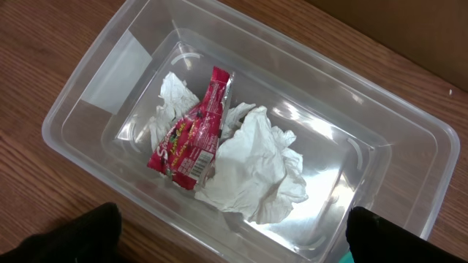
The correct sideways move for the gripper to line up with the red snack wrapper is to the left.
Looking at the gripper, you'd find the crumpled napkin located at 253,168 off to the right in this shot.
